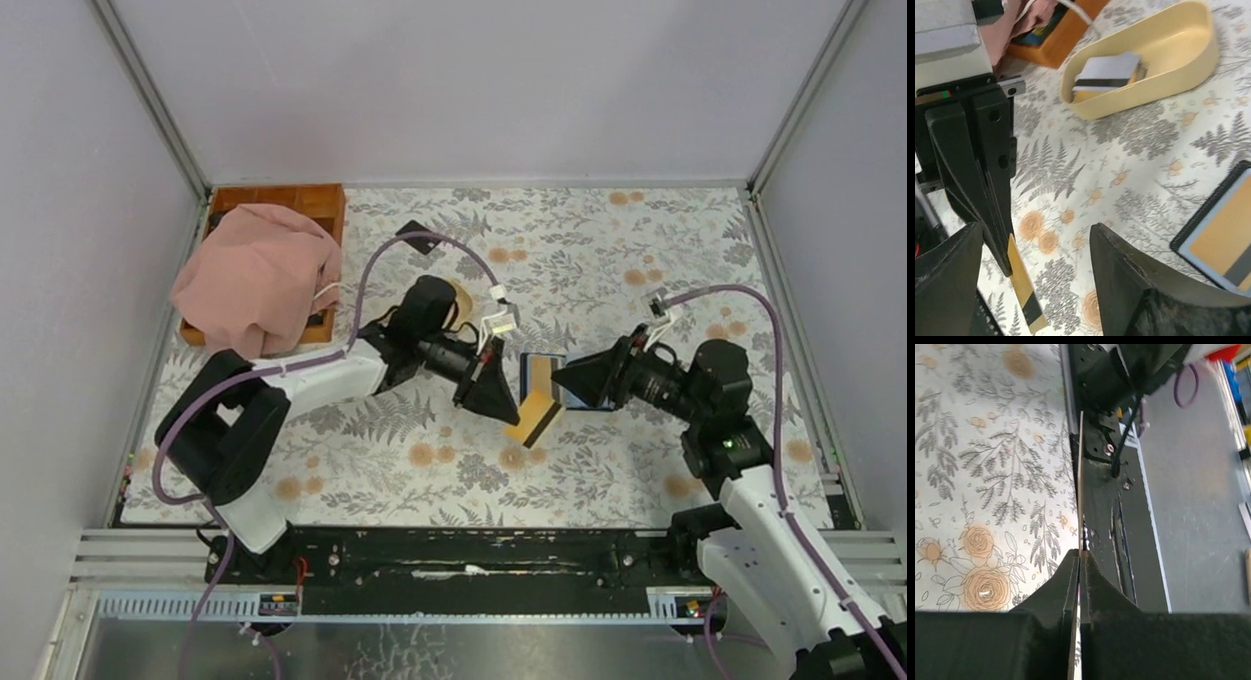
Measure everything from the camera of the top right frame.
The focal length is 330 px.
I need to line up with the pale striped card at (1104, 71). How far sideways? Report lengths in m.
Right by 0.086 m

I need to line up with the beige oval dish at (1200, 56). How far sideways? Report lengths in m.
Right by 0.164 m

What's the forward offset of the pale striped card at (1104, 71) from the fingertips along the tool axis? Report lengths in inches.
Roughly 12.0 in

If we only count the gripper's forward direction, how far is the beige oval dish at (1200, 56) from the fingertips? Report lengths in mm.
Roughly 230 mm

